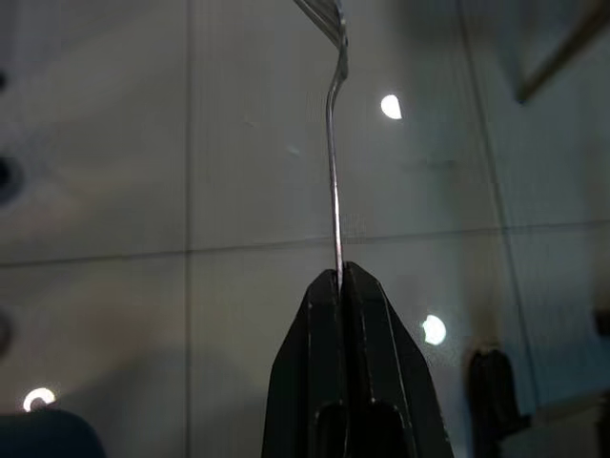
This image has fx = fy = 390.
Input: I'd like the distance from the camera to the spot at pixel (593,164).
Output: ~81.8 centimeters
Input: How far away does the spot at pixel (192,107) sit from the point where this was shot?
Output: ~83.1 centimeters
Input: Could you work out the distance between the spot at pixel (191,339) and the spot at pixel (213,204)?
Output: ~24.9 centimeters
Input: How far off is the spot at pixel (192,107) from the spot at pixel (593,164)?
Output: ~86.2 centimeters
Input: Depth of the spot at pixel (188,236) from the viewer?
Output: ~73.0 centimeters
